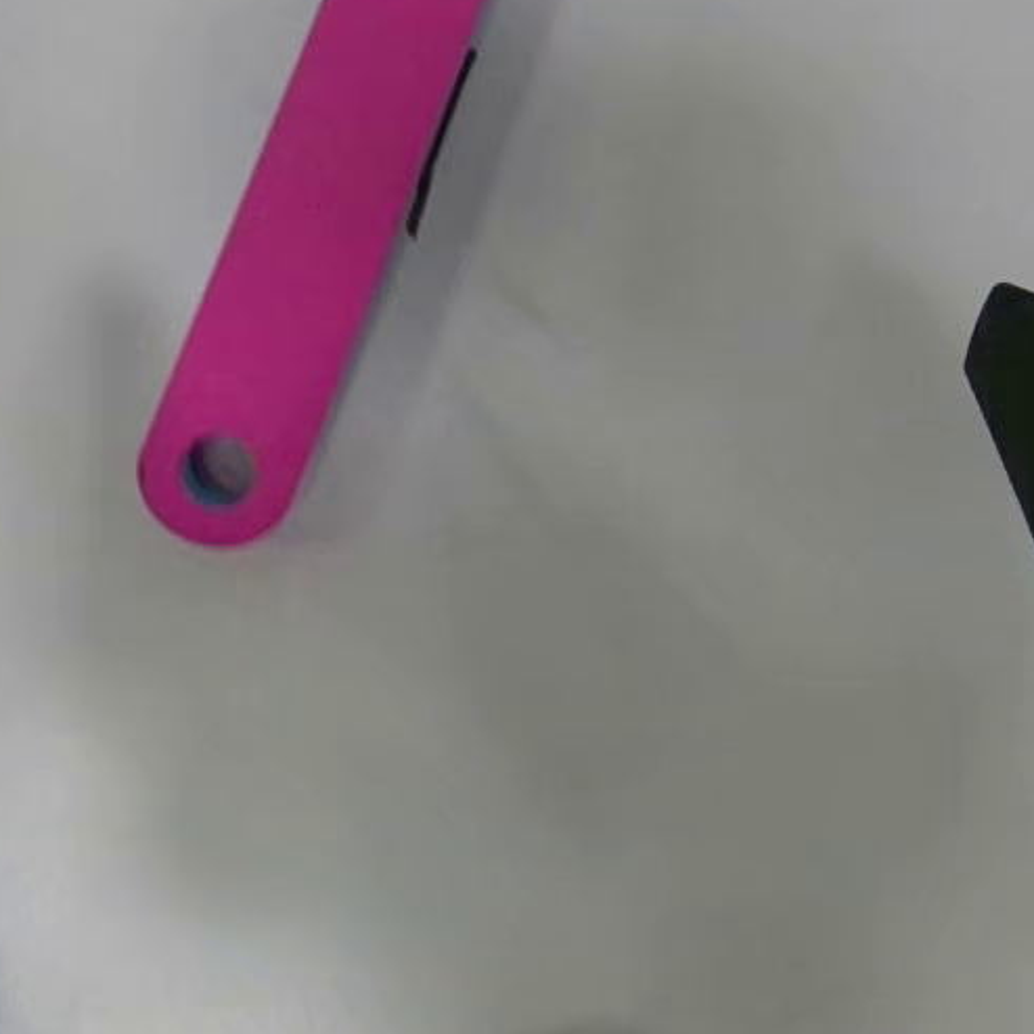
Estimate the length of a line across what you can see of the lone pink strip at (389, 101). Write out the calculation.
Actual size ≈ 2.1 cm
Edges: (295, 63), (448, 125)
Size in pixels = √((448 - 295)² + (125 - 63)²) = 165 px
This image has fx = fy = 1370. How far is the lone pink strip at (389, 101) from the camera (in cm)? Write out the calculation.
Distance from the camera = focal length · actual size / size in pixels = 1370 · 2.1 / 165 = 17.4 cm
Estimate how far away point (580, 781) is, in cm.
17.1
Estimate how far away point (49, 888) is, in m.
0.17
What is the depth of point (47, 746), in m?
0.17
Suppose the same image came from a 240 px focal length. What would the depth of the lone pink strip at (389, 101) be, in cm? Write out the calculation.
Distance from the camera = focal length · actual size / size in pixels = 240 · 2.1 / 165 = 3.1 cm
